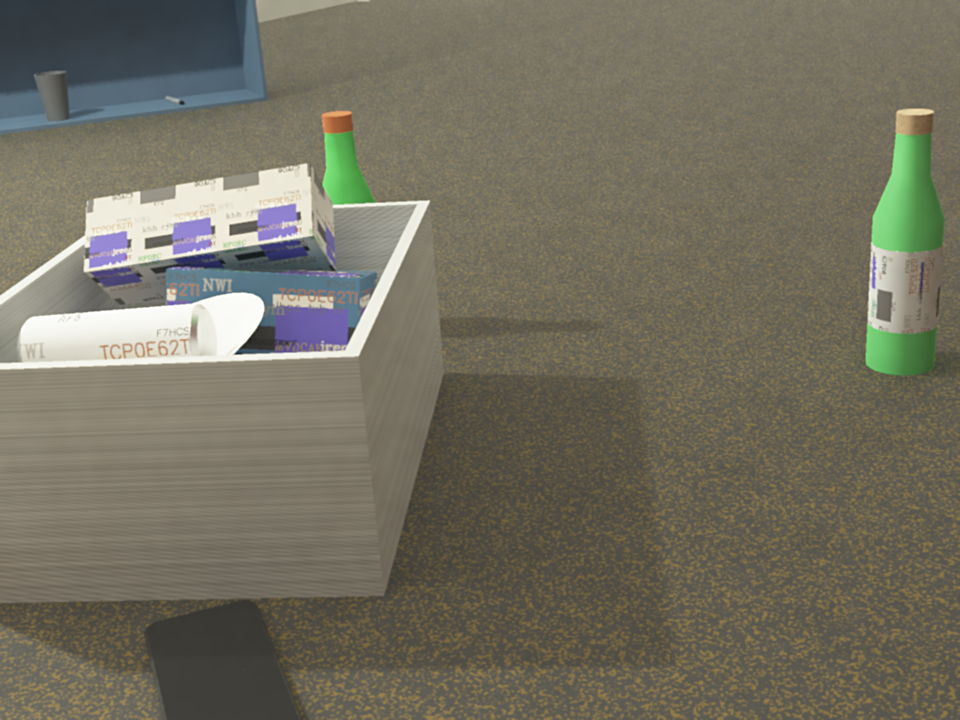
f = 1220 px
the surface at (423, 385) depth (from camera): 103.2 cm
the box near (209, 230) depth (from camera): 101.3 cm
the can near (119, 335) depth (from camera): 86.8 cm
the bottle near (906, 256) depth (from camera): 105.8 cm
